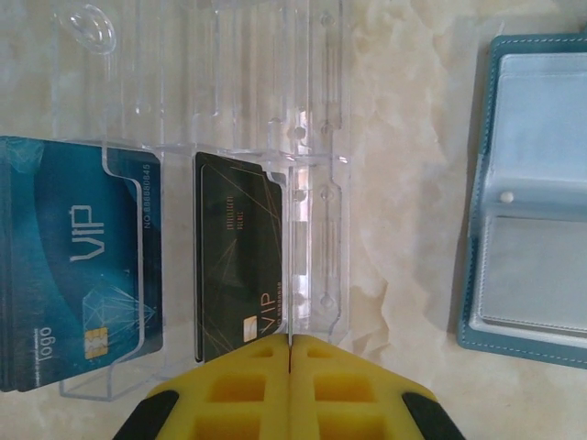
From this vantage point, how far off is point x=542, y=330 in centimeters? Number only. 17.4
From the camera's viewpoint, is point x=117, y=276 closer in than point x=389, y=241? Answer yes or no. Yes.
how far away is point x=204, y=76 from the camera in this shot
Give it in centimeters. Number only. 22.4
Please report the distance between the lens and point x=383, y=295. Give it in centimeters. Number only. 20.1
